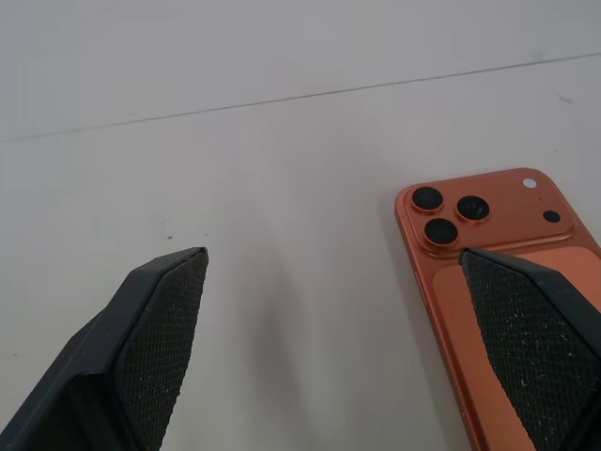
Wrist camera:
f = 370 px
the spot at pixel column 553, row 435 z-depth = 65 mm
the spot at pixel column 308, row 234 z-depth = 182 mm
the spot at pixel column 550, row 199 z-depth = 169 mm
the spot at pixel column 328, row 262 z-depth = 175 mm
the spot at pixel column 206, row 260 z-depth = 104 mm
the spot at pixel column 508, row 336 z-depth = 79 mm
